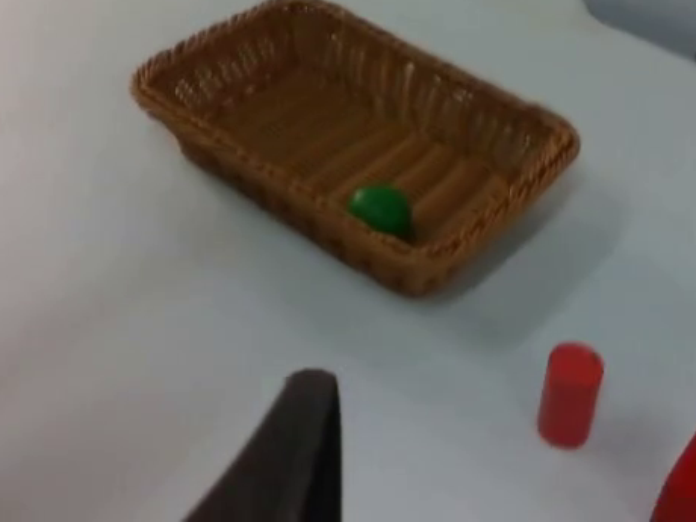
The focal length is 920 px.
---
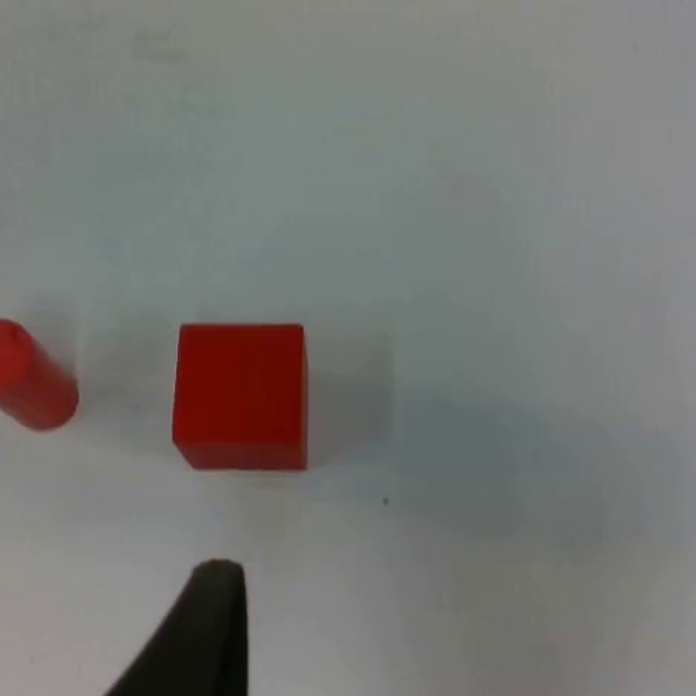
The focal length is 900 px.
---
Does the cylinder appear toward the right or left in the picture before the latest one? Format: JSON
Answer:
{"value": "right"}
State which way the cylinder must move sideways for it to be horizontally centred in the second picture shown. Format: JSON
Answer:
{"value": "right"}
